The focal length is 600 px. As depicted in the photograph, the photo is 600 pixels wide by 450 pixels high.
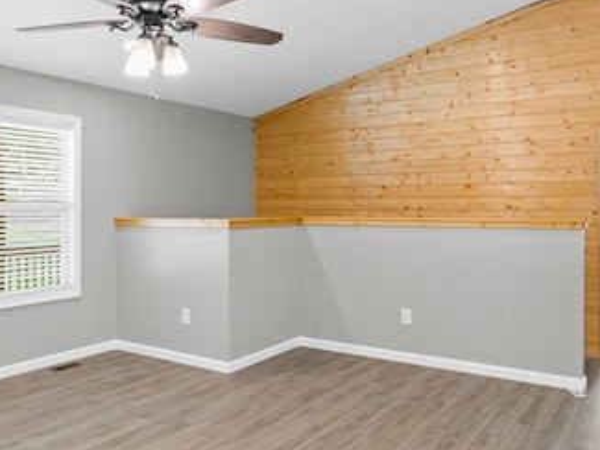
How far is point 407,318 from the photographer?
519 centimetres

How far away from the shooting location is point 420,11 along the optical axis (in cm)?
509

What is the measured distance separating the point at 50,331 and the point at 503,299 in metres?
3.55

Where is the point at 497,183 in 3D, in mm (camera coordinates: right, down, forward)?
(1779, -393, 5838)

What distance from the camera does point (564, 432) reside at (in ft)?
12.4

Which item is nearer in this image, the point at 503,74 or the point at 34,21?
the point at 34,21

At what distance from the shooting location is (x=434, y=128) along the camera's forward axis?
19.9ft

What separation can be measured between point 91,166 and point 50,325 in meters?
1.38

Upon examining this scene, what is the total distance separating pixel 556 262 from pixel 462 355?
100 cm

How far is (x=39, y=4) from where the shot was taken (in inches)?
138

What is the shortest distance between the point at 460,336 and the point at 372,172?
2.07m

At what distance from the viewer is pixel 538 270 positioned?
4705 millimetres

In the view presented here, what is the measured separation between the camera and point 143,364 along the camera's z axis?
486cm

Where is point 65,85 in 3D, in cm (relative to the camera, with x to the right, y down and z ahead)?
(-197, -117, 480)

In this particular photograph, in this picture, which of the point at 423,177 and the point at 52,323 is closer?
the point at 52,323

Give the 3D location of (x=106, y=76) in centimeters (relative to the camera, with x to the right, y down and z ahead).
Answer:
(-164, -126, 489)

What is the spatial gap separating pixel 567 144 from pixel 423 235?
157 cm

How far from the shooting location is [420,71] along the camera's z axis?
6.09 m

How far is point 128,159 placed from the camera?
214 inches

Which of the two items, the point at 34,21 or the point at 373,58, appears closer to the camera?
the point at 34,21

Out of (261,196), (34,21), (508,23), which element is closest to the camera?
(34,21)

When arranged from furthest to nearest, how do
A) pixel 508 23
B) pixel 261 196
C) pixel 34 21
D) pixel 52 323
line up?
pixel 261 196 > pixel 508 23 > pixel 52 323 > pixel 34 21

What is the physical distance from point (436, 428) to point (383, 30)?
3.31 metres
